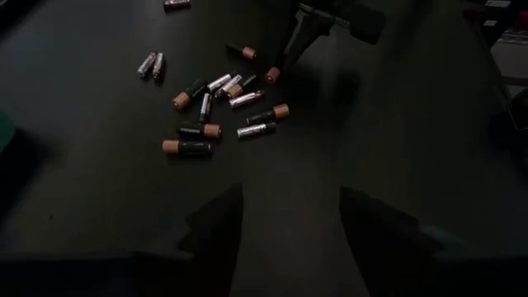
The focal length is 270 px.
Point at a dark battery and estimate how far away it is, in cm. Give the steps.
Pixel: (193, 129)
Edges: (177, 127), (221, 132)
Span in pixels = sqrt((221 - 177)^2 + (132 - 127)^2) = 44 px
Real span ≈ 4.9 cm
Distance = focal length * real span / span in pixels = 270 * 4.9 / 44 = 30.1 cm
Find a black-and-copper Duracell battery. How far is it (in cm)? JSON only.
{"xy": [195, 90], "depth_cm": 32.4}
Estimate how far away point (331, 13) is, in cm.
30.4
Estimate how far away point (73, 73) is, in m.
0.355
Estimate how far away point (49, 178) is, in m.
0.271
